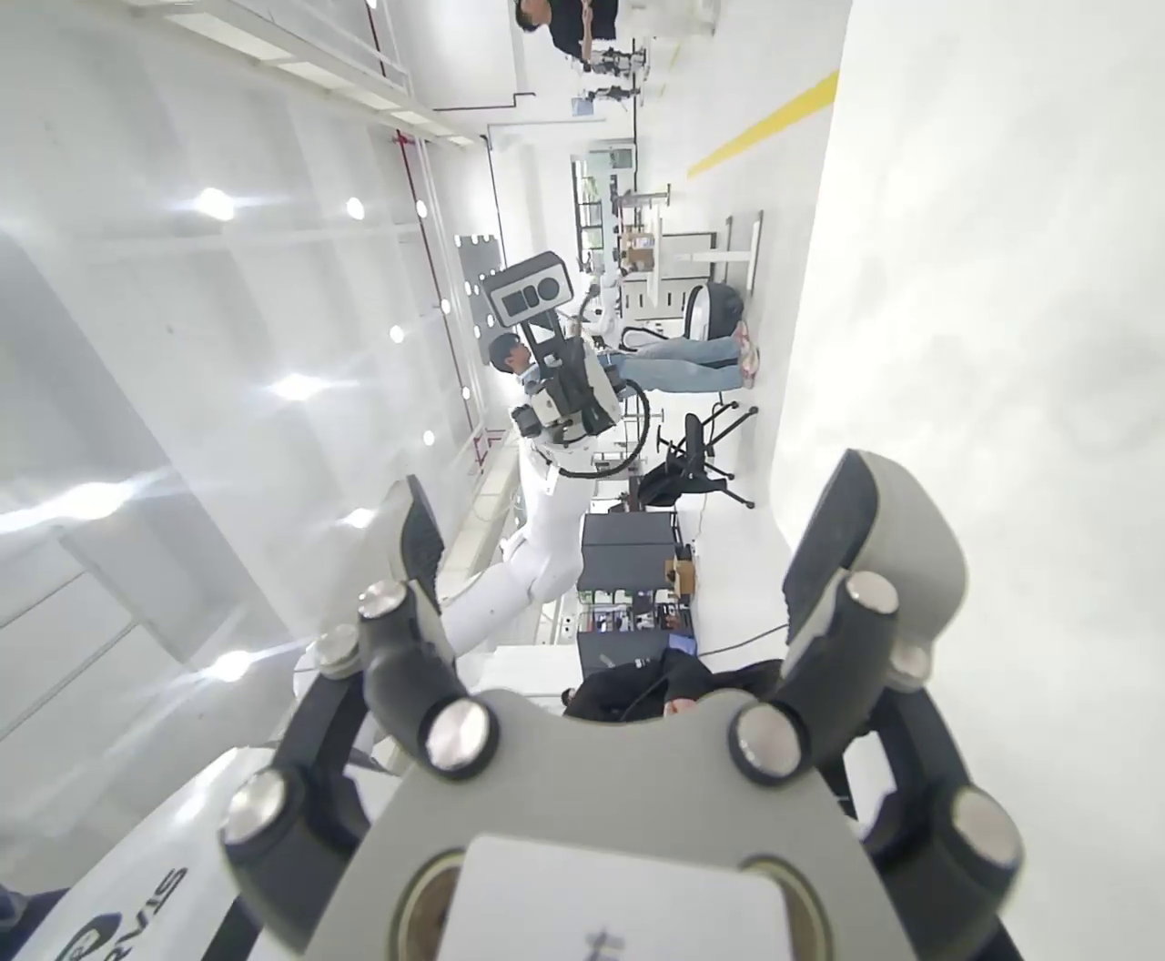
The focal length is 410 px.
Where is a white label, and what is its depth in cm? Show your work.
Position in the image: (528, 899)
Endpoints: (454, 898), (782, 898)
Span in pixels = 782 − 454 = 328 px
Actual span ≈ 3.6 cm
Distance = focal length × actual span ÷ span in pixels = 410 × 3.6 ÷ 328 = 4.5 cm
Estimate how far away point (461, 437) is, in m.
5.73
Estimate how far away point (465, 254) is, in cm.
572.8
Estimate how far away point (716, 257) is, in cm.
256.9
